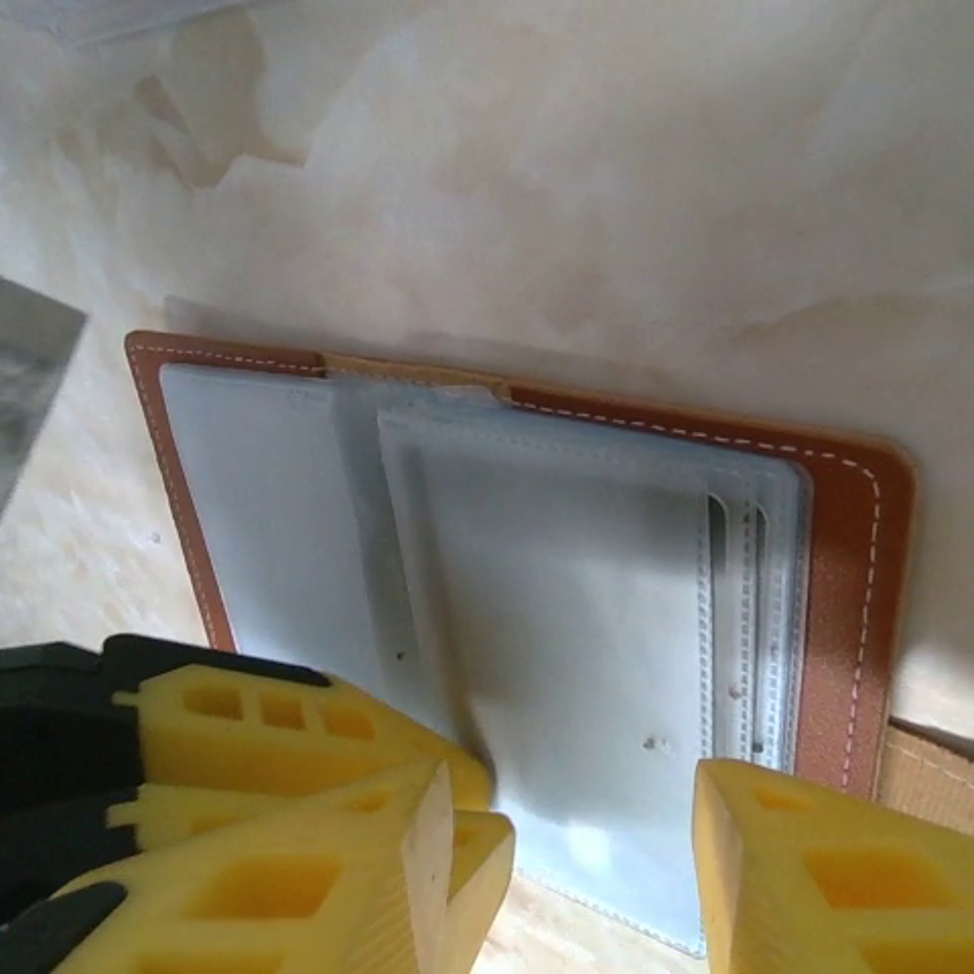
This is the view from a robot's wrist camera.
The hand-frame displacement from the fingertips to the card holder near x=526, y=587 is 0.7 cm left, 0.3 cm up and 4.0 cm forward.
